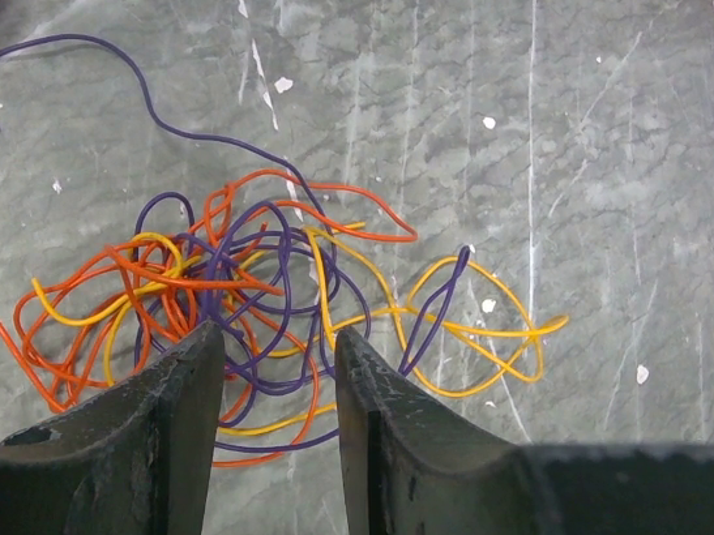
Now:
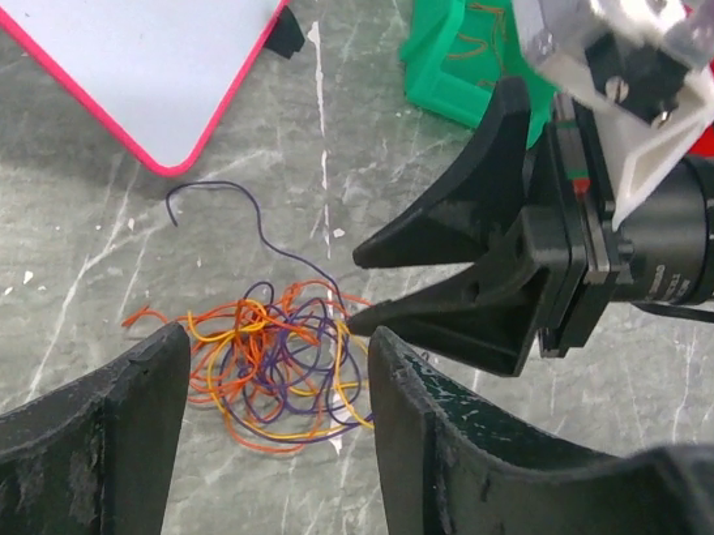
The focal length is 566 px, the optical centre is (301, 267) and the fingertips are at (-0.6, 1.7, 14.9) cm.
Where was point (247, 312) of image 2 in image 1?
[149, 254]
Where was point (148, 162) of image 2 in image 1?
out of view
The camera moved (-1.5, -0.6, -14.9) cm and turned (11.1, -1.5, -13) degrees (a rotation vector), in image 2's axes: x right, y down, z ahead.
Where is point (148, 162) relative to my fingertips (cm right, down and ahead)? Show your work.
Match in image 1: out of view, so can't triangulate
Depth by eye ≈ 33.6 cm
Right of the camera = (x − centre x) × depth ÷ focal length = (148 − 301) × 33.6 ÷ 566 = -9.1 cm
Down from the camera = (y − centre y) × depth ÷ focal length = (162 − 267) × 33.6 ÷ 566 = -6.2 cm
Offset = (right, down, depth) − fingertips = (-9.1, -6.2, 33.6) − (-0.6, 1.7, 14.9) = (-8.5, -7.9, 18.7) cm
Is that point where the fingertips would close? no
